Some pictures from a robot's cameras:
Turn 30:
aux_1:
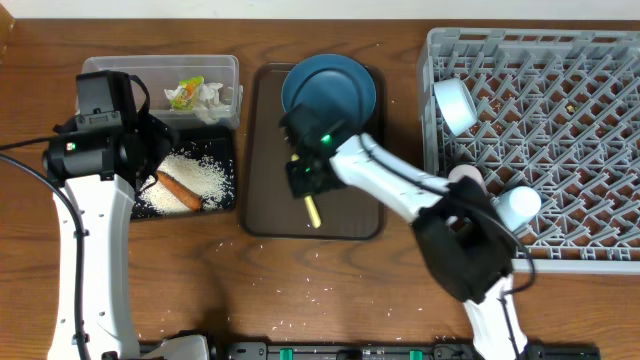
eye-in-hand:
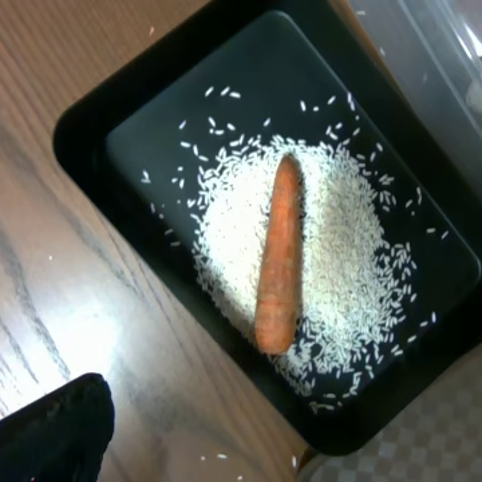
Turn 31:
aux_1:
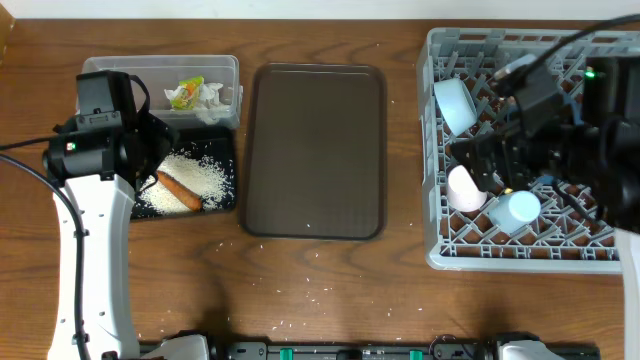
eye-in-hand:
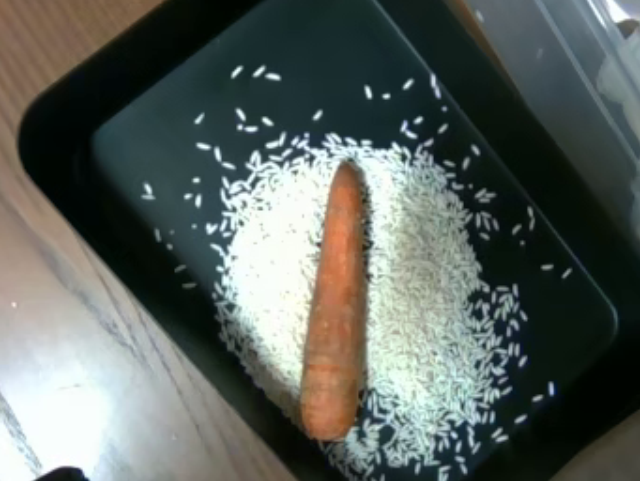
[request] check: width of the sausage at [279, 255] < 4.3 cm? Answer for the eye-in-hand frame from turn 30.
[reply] Yes.
